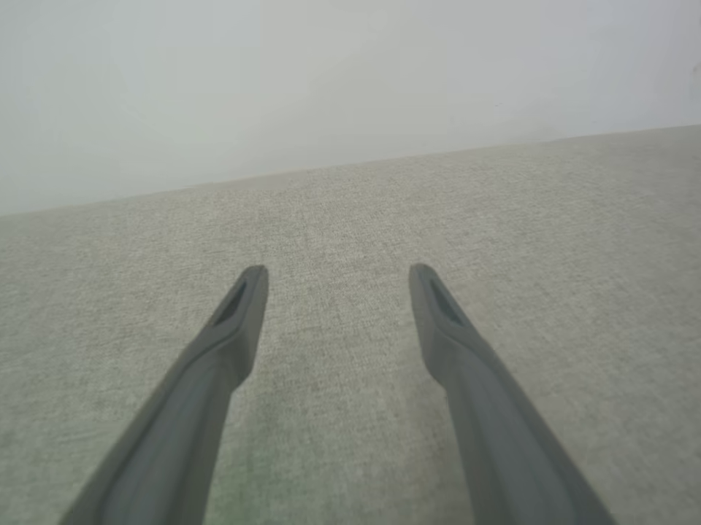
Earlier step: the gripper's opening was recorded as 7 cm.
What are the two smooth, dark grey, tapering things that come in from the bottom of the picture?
They are the fingers of the gripper.
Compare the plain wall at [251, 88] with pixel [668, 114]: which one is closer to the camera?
plain wall at [251, 88]
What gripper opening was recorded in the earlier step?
The recorded gripper opening was 7 cm.
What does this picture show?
Two grey gripper fingers reach out over an empty, grey, fabric-like surface with a plain pale area behind it.
